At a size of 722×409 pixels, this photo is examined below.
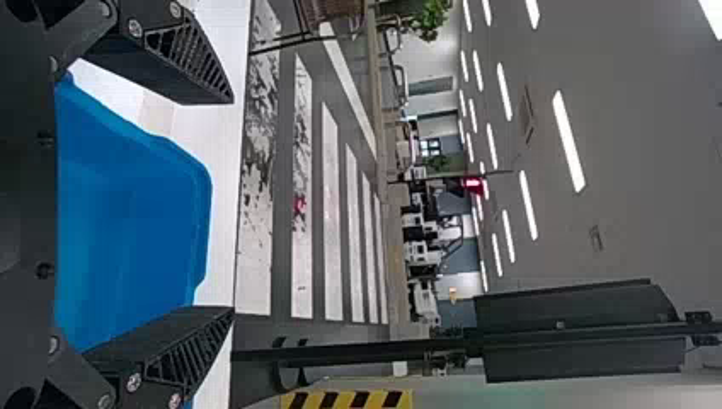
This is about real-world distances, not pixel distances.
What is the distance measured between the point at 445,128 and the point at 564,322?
517.8 cm

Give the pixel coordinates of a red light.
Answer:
(472,184)

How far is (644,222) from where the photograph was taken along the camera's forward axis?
2808 millimetres

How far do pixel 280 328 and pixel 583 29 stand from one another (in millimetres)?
3743

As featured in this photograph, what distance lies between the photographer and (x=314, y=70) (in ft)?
12.120

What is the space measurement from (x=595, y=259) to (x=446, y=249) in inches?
110.92

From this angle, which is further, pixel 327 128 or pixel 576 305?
pixel 327 128

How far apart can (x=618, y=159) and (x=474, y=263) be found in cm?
336.6

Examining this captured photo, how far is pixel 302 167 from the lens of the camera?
306.5 centimetres

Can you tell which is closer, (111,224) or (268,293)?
(111,224)

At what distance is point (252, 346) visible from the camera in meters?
2.008

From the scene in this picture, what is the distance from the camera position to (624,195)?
3.050 m

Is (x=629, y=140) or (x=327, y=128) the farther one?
(x=327, y=128)

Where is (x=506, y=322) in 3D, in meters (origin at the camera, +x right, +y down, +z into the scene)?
(0.576, 0.492, 1.509)

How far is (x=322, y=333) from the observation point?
3.083 meters

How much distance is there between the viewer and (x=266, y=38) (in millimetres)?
2651

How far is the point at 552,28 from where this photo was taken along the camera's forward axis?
4095 mm

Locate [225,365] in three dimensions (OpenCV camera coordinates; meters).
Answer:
(-0.192, 0.222, 0.503)
